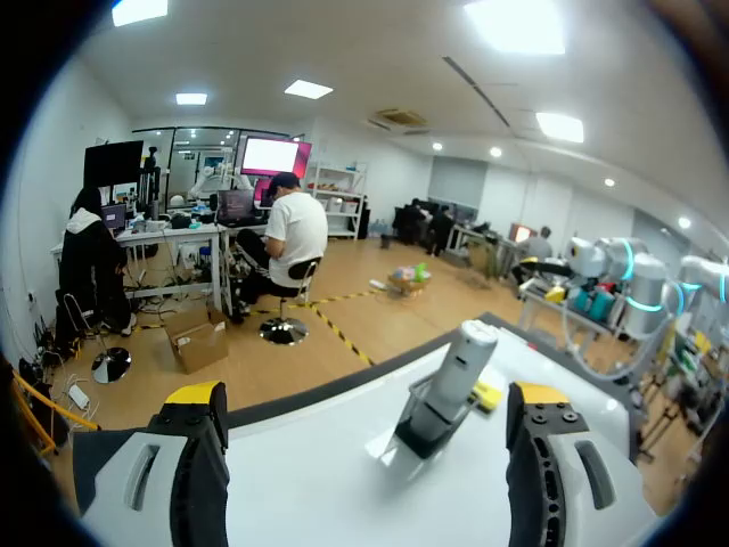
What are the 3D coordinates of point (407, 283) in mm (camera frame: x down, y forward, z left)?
(11, 2686, -412)

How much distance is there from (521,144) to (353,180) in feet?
11.592

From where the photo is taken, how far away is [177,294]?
5.800 ft

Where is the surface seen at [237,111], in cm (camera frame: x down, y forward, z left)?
(-347.8, 342.3, 269.9)

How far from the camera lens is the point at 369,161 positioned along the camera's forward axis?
4958mm

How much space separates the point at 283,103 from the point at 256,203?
295.5 cm

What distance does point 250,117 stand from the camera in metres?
3.898

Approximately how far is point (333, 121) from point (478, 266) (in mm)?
3968

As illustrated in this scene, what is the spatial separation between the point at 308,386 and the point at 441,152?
5648 millimetres

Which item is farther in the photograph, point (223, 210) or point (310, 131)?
point (310, 131)

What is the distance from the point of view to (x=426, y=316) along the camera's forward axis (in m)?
2.477

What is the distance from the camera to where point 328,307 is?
2.268 m

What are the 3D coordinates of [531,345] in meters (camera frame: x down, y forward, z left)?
(0.194, 0.599, -0.490)

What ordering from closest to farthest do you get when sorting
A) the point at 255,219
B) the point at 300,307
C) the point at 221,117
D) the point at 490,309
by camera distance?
the point at 255,219
the point at 300,307
the point at 490,309
the point at 221,117

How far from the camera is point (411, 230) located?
5.673 m

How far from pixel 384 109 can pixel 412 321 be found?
343.6 cm

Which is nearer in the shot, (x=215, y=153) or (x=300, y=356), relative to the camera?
(x=300, y=356)

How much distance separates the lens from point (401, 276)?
106.33 inches

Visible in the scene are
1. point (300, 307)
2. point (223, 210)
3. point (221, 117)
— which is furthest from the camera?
point (221, 117)

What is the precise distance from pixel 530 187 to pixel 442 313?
369.7 centimetres

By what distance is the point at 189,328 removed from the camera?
125.7 cm

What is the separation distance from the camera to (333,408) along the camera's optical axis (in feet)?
1.082

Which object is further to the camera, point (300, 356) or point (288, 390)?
point (300, 356)
